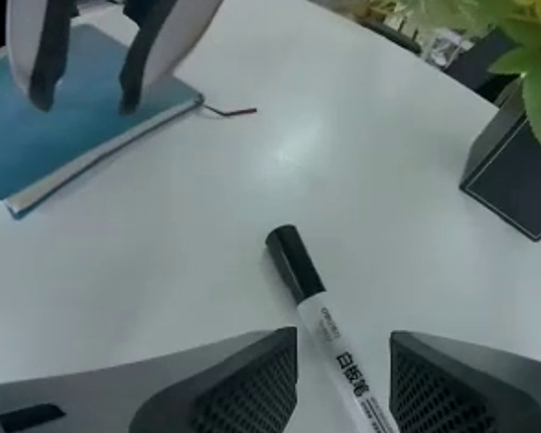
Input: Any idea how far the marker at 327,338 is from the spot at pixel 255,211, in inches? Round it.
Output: Looks like 3 in.
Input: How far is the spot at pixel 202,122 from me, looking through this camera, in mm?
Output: Its depth is about 209 mm.
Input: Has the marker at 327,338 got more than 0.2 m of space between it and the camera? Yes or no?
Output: no
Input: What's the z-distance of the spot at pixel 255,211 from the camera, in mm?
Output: Depth: 170 mm.
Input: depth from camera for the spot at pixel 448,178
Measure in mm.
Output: The depth is 210 mm.
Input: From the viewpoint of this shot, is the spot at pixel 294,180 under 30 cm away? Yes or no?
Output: yes
